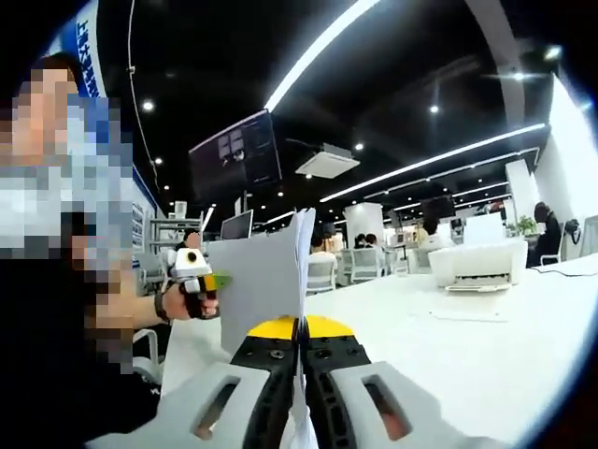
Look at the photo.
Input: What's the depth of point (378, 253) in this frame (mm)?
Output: 2997
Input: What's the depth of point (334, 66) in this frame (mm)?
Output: 1692
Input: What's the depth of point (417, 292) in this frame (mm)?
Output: 623
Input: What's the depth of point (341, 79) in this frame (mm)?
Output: 1898
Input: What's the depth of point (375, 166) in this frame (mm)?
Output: 4145
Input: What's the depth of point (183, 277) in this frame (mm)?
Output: 330
